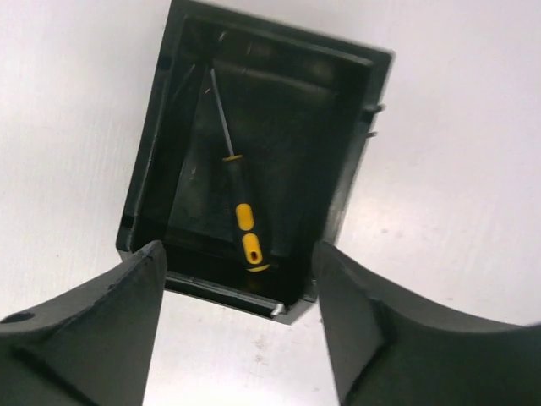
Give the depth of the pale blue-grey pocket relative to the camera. I can't find the pale blue-grey pocket in this picture.
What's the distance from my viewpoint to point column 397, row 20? 0.260 m.
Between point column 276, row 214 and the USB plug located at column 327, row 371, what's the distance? This photo doesn't show any USB plug.
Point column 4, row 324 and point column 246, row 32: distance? 0.177 m.
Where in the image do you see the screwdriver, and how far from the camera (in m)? column 244, row 216, 0.251 m
